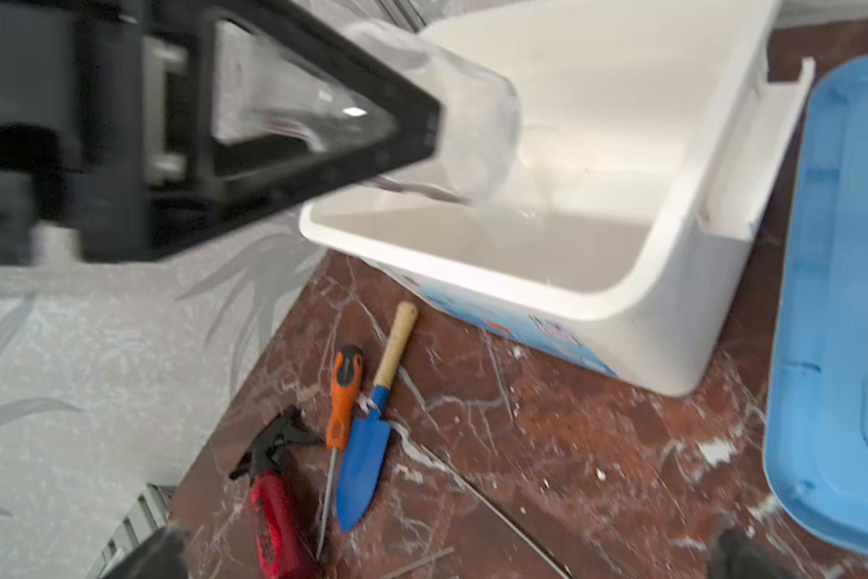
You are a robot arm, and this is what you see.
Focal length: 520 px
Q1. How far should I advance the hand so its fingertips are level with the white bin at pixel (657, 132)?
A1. about 37.2 cm

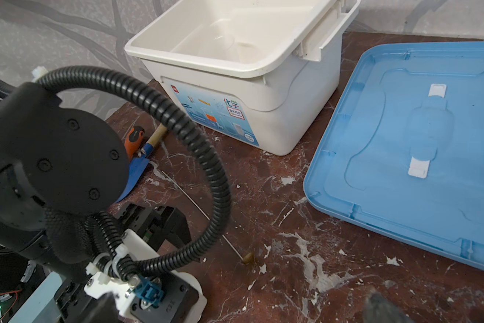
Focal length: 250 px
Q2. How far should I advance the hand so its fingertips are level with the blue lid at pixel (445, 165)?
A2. about 20.2 cm

